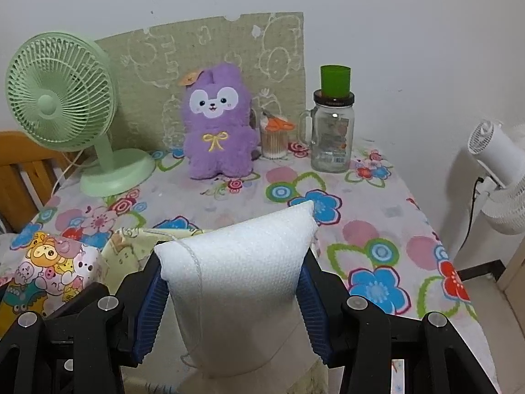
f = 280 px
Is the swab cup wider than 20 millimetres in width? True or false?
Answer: True.
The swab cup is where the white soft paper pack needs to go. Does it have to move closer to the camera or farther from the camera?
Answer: Farther.
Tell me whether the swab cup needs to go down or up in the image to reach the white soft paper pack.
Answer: Down.
